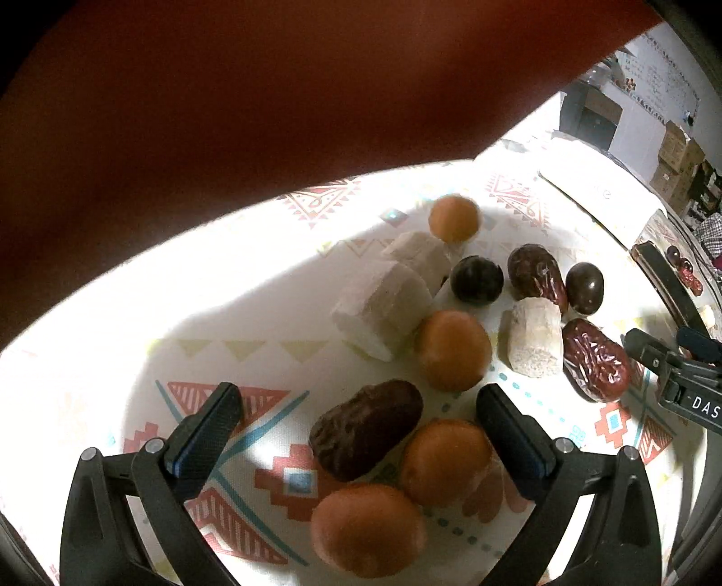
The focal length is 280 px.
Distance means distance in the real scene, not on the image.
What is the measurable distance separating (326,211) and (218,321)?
10.8cm

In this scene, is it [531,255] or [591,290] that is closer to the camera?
[591,290]

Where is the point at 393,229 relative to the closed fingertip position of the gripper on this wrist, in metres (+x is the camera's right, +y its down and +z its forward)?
(0.023, -0.085, 0.049)

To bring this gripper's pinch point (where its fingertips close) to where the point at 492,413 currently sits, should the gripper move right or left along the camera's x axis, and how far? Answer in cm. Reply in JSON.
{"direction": "right", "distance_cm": 5.1}

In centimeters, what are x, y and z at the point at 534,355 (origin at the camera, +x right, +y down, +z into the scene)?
(7.6, 2.2, 10.3)

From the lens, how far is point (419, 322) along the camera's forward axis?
10.9 cm

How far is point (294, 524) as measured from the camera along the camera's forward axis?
82 millimetres

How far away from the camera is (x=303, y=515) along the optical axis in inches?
3.32

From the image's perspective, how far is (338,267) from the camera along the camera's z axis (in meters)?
0.159

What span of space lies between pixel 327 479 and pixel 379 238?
0.461ft

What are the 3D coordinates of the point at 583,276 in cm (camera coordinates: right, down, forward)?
(11.5, -1.4, 10.8)

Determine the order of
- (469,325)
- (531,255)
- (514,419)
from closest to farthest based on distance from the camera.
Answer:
(514,419)
(469,325)
(531,255)

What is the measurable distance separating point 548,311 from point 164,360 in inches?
7.70

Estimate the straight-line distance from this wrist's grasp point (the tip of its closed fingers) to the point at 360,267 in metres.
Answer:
0.063

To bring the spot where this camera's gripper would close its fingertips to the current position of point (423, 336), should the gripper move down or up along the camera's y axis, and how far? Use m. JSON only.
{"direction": "up", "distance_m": 0.023}

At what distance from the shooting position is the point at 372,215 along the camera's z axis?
18.9 cm

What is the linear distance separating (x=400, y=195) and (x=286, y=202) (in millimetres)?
90

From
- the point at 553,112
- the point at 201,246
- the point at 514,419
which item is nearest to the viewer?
the point at 514,419

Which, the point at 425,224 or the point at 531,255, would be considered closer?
the point at 531,255

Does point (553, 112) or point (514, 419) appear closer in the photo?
point (514, 419)

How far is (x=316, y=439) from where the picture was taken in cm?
8.4

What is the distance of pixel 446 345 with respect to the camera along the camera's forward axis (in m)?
0.097

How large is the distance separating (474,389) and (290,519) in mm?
98

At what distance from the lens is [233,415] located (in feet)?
0.330

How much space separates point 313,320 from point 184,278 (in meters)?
0.097

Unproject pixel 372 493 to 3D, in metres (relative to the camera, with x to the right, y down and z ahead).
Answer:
(0.004, 0.056, 0.068)

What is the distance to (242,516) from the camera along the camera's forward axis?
8.1cm
